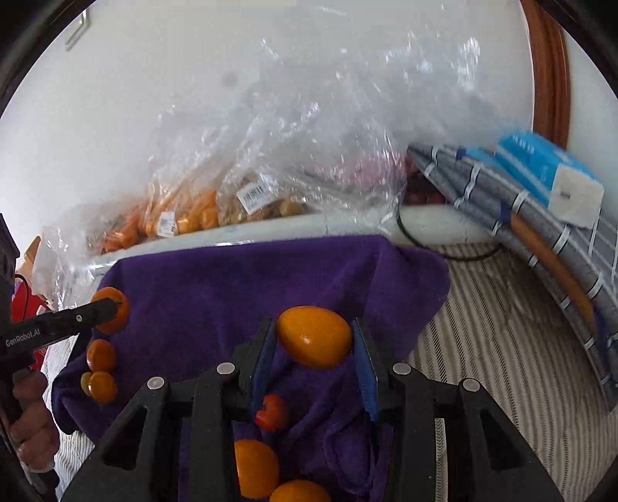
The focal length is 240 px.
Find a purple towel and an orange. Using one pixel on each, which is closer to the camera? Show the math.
Purple towel: pixel (202, 302), depth ≈ 19.7 cm
Orange: pixel (314, 335), depth ≈ 10.2 cm
Compare the depths: 10.2 < 19.7
Answer: orange
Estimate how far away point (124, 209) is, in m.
0.340
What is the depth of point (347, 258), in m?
0.167
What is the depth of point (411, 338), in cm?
11.4
